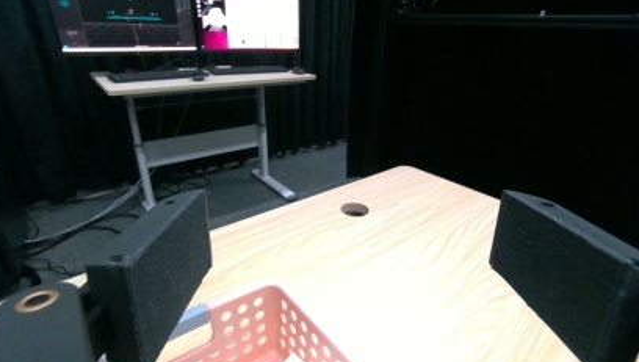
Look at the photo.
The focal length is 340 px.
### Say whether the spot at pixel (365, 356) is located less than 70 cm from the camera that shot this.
yes

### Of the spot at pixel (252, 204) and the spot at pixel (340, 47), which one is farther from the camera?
the spot at pixel (340, 47)

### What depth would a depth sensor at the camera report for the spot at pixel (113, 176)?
209.8 cm

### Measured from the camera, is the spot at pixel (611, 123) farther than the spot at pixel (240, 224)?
yes

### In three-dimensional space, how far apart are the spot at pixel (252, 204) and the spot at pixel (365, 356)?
178.4 cm

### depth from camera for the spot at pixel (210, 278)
43.2 cm

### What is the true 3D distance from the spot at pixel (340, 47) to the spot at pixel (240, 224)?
251.8 cm

